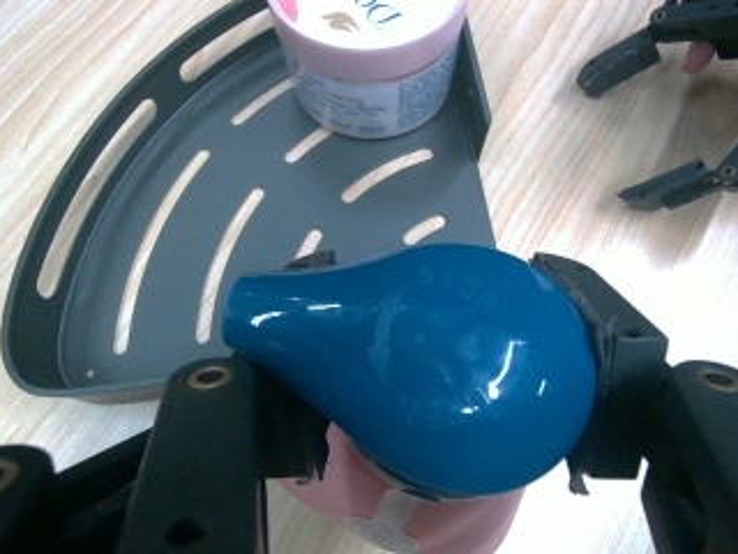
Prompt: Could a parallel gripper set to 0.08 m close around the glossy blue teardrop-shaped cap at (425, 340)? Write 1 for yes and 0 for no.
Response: 1

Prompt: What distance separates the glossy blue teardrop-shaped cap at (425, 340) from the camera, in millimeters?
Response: around 73 mm

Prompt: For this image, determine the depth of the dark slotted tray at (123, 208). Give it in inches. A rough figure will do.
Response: around 10 in

